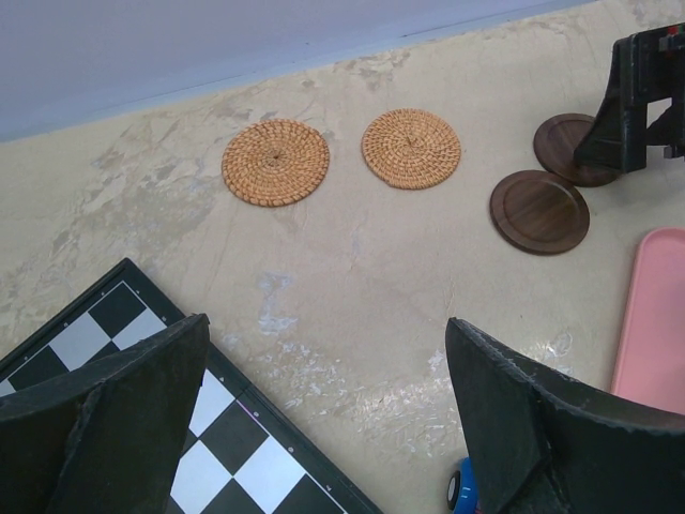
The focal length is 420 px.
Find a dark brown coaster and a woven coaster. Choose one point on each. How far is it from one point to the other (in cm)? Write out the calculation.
Dark brown coaster: at (538, 211), depth ≈ 38.2 cm
Woven coaster: at (274, 163), depth ≈ 41.4 cm
Offset across the image ≈ 25.4 cm
Depth offset = 41.4 - 38.2 = 3.2 cm
Total distance = sqrt(offset across the image^2 + depth offset^2) = sqrt(25.4^2 + 3.2^2) = 25.6 cm
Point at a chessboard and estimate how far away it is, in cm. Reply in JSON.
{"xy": [248, 463], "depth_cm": 28.5}
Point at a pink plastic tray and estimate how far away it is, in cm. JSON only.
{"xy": [650, 363], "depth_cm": 32.4}
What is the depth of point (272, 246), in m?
0.380
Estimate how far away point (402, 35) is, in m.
0.509
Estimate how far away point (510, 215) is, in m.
0.381
